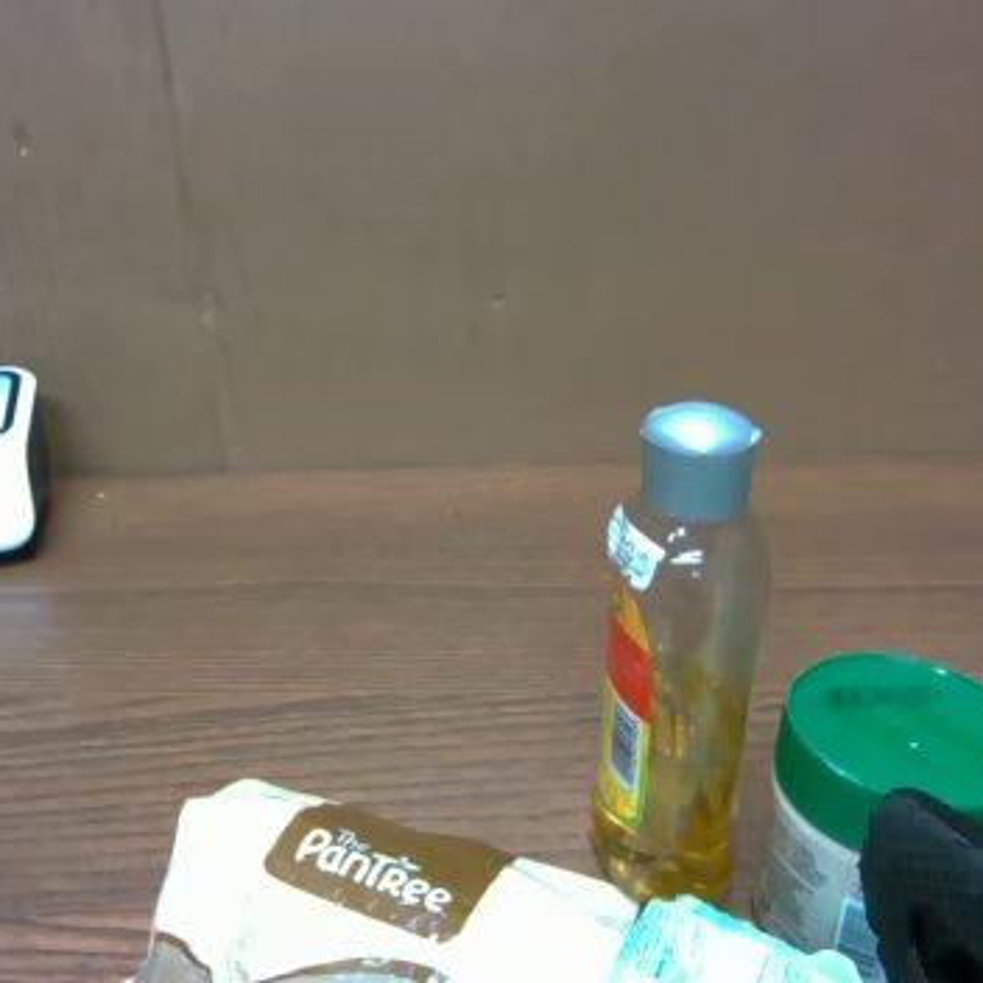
To center the snack bag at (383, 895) on the tool axis, the gripper moves 1.5 centimetres left and 15.8 centimetres down.
